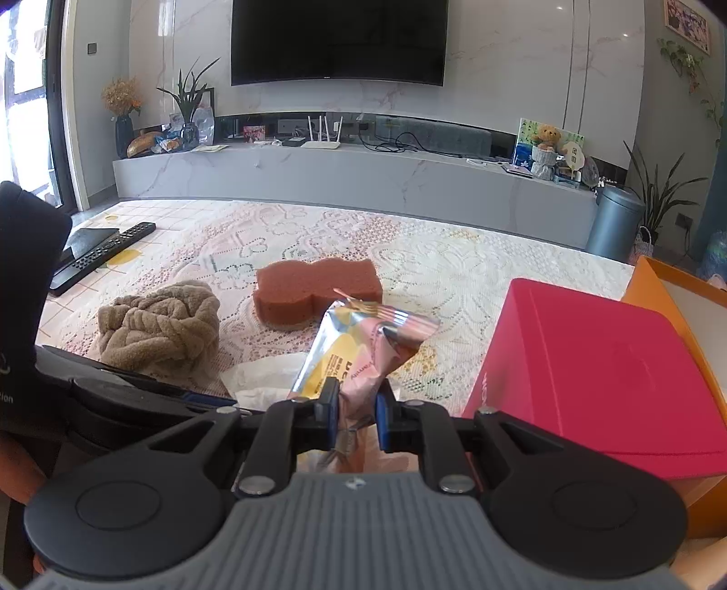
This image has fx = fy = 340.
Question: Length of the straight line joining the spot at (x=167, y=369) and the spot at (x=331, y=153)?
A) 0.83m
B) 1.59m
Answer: B) 1.59m

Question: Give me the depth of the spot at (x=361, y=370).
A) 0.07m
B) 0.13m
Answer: B) 0.13m

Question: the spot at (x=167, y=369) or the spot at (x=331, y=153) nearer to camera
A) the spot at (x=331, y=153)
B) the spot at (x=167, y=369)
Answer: B) the spot at (x=167, y=369)

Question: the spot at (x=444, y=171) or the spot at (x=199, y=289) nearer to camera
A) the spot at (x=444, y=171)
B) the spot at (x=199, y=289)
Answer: B) the spot at (x=199, y=289)

